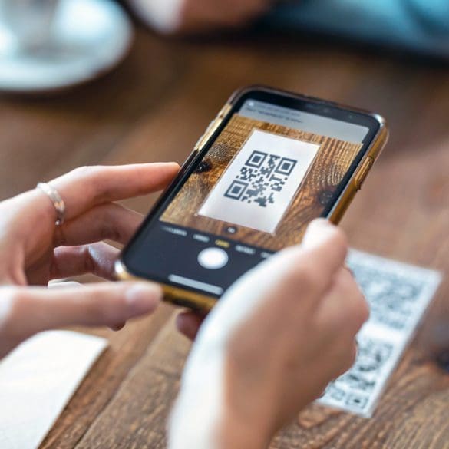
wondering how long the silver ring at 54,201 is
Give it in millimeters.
I'd put the silver ring at 54,201 at 21 millimeters.
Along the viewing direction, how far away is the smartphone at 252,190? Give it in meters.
The smartphone at 252,190 sits about 0.647 meters away.
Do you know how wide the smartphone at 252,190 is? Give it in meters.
My estimate is 0.070 meters.
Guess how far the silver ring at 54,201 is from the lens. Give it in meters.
Its depth is about 0.635 meters.
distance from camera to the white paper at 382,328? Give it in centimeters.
It's about 72.3 centimeters away.
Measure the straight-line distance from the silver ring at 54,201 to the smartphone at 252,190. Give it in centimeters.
~9.8 centimeters
